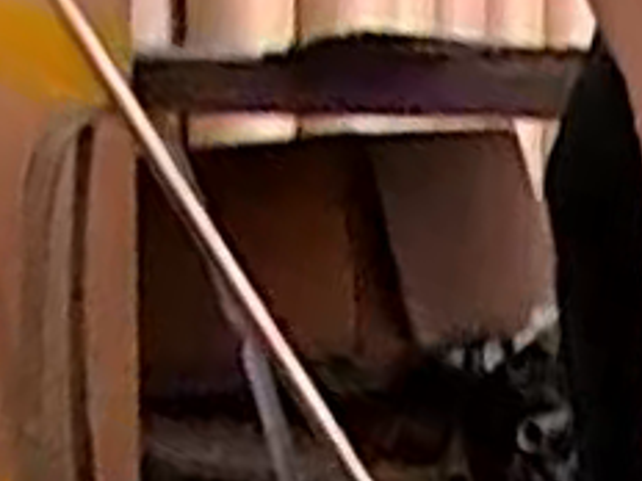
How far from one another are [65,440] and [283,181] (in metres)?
0.38

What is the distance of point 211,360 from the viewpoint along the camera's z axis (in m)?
1.81

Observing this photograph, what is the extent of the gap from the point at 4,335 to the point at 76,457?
0.396 ft

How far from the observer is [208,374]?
5.892ft

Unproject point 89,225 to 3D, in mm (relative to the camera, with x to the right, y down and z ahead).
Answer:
(-183, -12, 1531)

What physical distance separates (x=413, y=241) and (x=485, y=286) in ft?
0.33

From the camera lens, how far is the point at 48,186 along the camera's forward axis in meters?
1.49

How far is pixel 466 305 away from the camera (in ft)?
6.16

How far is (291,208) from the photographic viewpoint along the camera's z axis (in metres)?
1.76

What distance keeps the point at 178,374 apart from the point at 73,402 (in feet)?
0.83

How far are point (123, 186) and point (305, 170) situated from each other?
0.23 m

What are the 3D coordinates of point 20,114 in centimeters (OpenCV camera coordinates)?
(-24.0, -10.2, 155.7)

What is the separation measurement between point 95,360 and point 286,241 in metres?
0.26

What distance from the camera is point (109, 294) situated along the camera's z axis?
1.57 metres

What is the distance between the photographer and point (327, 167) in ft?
5.89

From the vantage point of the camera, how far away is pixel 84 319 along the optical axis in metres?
1.53

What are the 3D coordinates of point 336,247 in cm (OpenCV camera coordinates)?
(1.5, 0.7, 178.8)

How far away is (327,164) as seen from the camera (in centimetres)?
179.5
